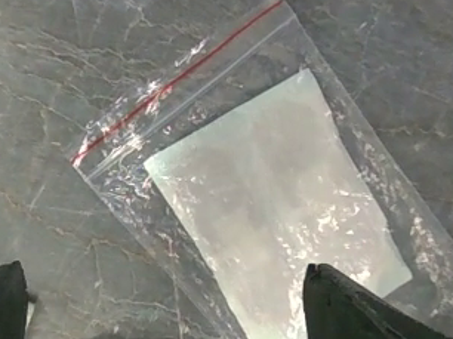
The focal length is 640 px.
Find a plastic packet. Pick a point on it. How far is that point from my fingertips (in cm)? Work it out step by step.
Where the fingertips would meet: pixel (163, 277), depth ≈ 15.0 cm
Plastic packet: pixel (231, 159), depth ≈ 22.2 cm
Forward = object depth − fingertip depth = 22.2 − 15.0 = 7.2 cm
Right of the fingertips ≈ 2.3 cm
Down from the fingertips ≈ -3.3 cm
Distance = √(forward² + right² + down²) = √(7.2² + 2.3² + (-3.3)²) = 8.2 cm
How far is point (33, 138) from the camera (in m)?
0.221
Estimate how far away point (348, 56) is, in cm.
21.7
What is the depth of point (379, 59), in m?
0.217
